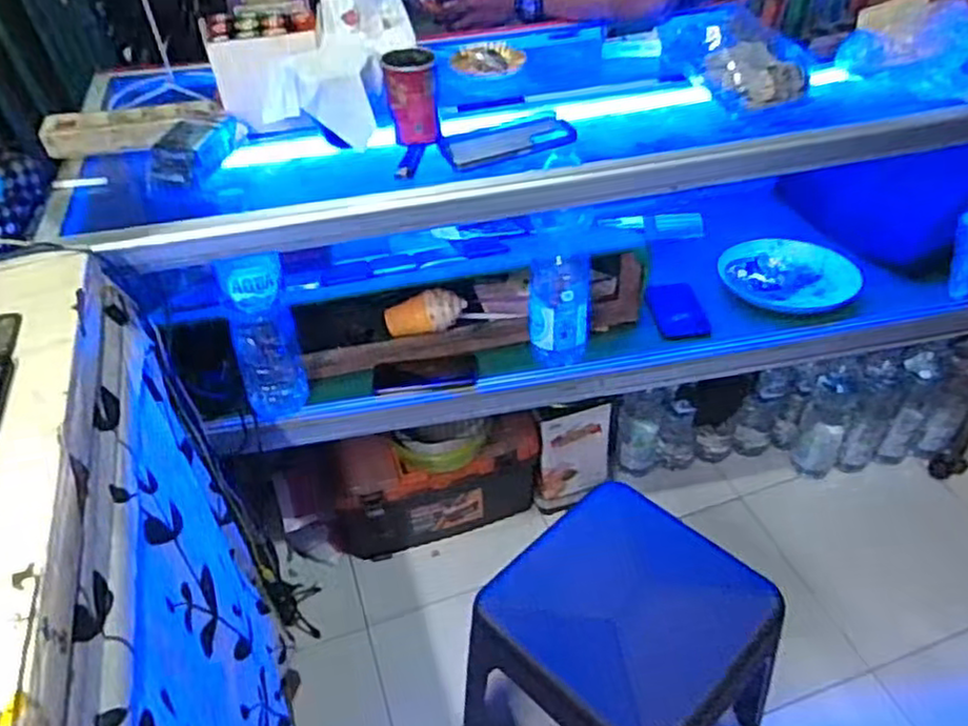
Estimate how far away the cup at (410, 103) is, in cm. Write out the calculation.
Edge pixels: (405, 48), (413, 147)
True span ~ 12.7 cm
Span in pixels = sqrt((413 - 405)**2 + (147 - 48)**2) = 99 px
Focal length ~ 720 px
Distance from the camera = focal length * true span / span in pixels = 720 * 12.7 / 99 = 92.4 cm
